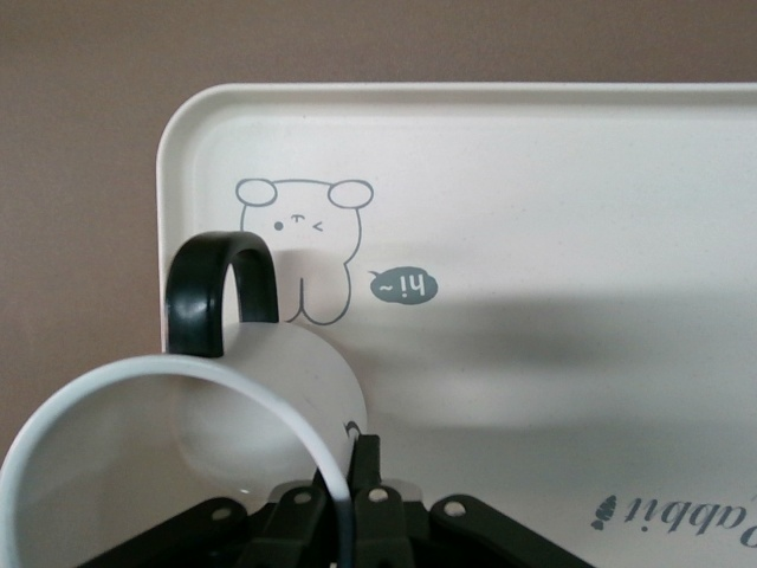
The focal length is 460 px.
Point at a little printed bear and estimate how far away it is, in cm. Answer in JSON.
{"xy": [302, 241], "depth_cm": 19.8}
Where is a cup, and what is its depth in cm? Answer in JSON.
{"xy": [207, 456], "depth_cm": 18.6}
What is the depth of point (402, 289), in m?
0.20
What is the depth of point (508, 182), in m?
0.19
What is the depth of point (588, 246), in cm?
18.6
